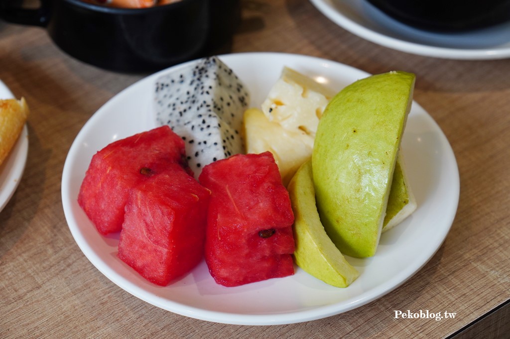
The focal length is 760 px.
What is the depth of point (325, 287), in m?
0.372
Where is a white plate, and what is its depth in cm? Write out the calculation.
Location: (300, 285)
Edges: (64, 199), (450, 218)
Span in pixels = sqrt((450 - 64)^2 + (218 - 199)^2) = 386 px
True span: about 19.8 cm
Depth = focal length * true span / span in pixels = 760 * 19.8 / 386 = 39.0 cm
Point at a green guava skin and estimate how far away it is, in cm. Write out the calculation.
Location: (360, 158)
Edges: (342, 252), (377, 74)
Span in pixels = sqrt((377 - 342)^2 + (252 - 74)^2) = 181 px
True span: about 9.0 cm
Depth = focal length * true span / span in pixels = 760 * 9.0 / 181 = 37.8 cm
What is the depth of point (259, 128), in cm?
43.8
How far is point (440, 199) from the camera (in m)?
0.402
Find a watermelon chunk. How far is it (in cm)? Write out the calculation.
Location: (248, 220)
Edges: (242, 155), (252, 281)
Span in pixels = sqrt((252 - 242)^2 + (281 - 155)^2) = 126 px
True span: about 6.3 cm
Depth = focal length * true span / span in pixels = 760 * 6.3 / 126 = 38.0 cm
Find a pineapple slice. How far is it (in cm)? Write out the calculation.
Location: (276, 143)
Edges: (243, 117), (303, 162)
Span in pixels = sqrt((303 - 243)^2 + (162 - 117)^2) = 75 px
True span: about 4.2 cm
Depth = focal length * true span / span in pixels = 760 * 4.2 / 75 = 42.6 cm
